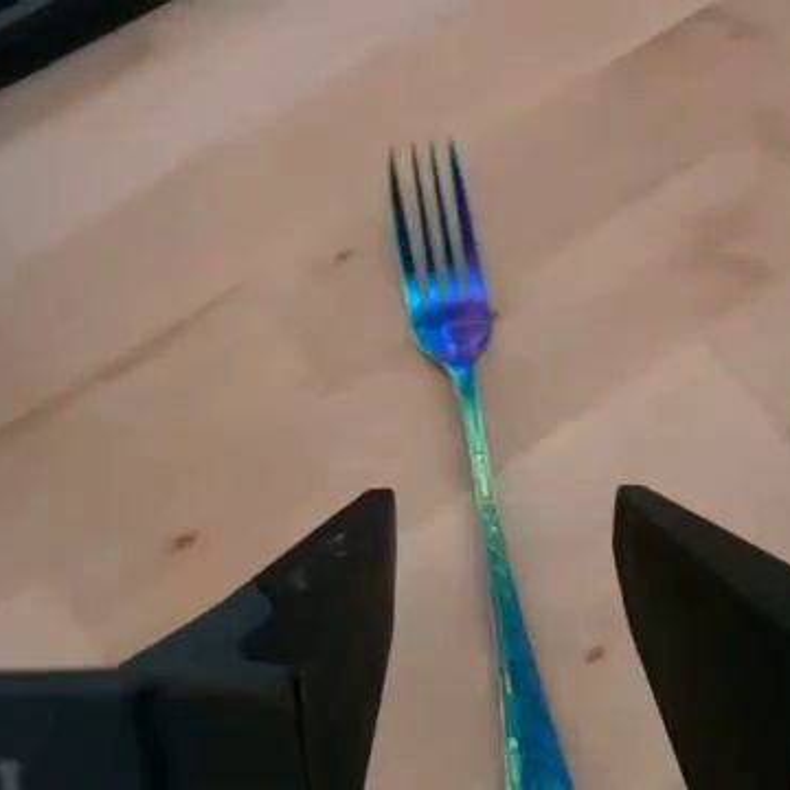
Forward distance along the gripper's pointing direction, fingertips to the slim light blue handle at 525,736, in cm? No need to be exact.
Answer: About 5 centimeters, forward only.
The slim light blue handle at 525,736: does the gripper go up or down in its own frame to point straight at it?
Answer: It's down.
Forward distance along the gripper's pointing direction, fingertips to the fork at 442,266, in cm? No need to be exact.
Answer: About 12 centimeters, forward only.
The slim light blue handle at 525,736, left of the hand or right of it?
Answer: Right!
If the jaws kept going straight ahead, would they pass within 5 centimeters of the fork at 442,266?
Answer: yes
